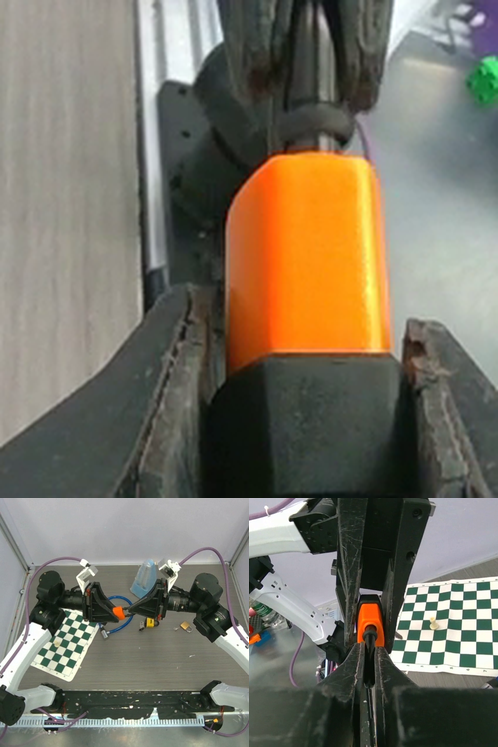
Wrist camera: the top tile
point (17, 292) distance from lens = 0.585 m
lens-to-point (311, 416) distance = 0.111 m
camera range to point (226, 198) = 0.636 m
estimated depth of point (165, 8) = 0.782 m
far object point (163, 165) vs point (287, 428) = point (163, 165)
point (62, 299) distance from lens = 0.594 m
